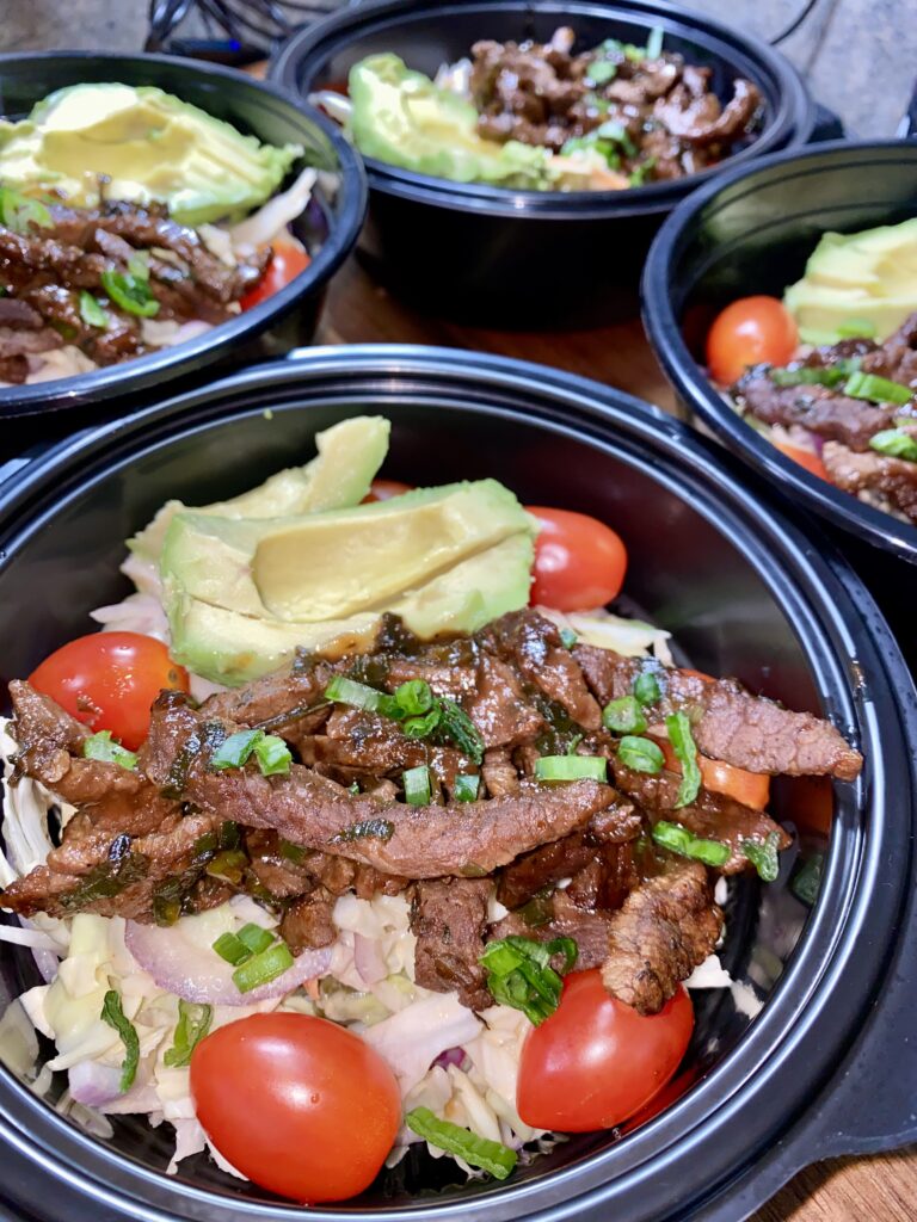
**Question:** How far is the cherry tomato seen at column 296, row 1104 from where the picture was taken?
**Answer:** 18.4 cm

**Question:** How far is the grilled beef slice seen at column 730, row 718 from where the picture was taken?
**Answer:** 21.2 cm

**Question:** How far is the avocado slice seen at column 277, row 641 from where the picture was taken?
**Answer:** 22.2 cm

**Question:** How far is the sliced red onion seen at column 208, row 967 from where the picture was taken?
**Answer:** 20.2 cm

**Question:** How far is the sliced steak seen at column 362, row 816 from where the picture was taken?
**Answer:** 19.8 cm

